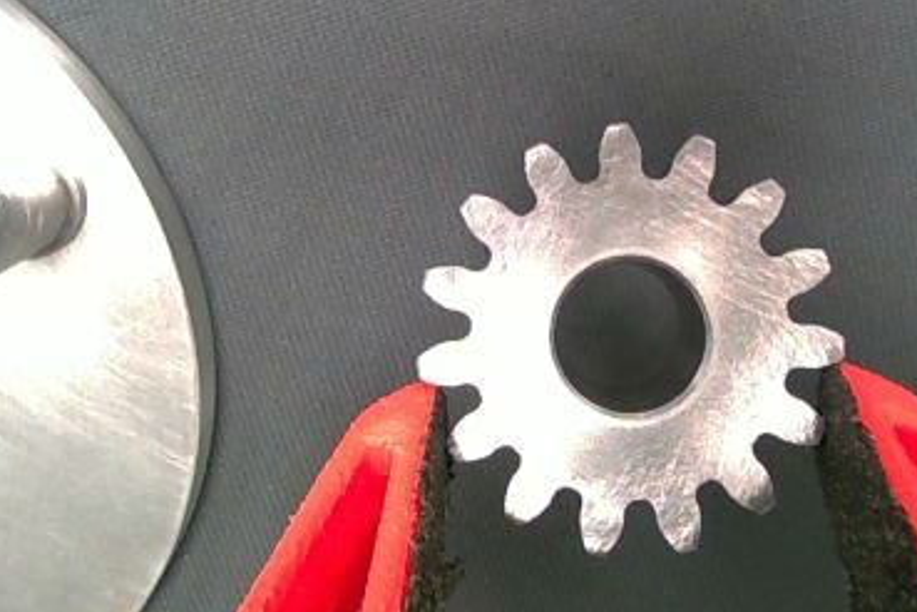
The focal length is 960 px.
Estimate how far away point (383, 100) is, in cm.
13.3
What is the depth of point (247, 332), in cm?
14.0
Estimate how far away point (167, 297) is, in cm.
13.1
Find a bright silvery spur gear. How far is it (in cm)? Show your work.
Pixel: (629, 217)
Endpoints: (452, 431), (803, 249)
Apparent span = √((803 - 452)² + (431 - 249)²) = 395 px
Real span ≈ 3.8 cm
Depth = focal length × real span / apparent span = 960 × 3.8 / 395 = 9.2 cm
